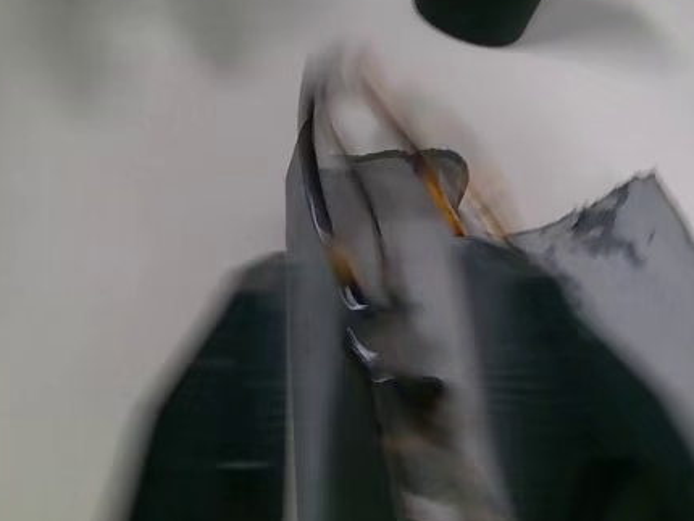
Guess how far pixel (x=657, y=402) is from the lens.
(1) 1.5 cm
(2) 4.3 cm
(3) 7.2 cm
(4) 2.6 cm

3

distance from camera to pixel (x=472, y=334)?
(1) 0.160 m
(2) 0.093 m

2

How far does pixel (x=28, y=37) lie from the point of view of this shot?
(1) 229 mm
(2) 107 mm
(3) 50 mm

1

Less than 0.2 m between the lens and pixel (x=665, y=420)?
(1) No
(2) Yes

2

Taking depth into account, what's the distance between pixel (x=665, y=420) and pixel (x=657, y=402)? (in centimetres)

0.2 cm

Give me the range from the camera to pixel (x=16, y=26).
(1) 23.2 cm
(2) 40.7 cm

1

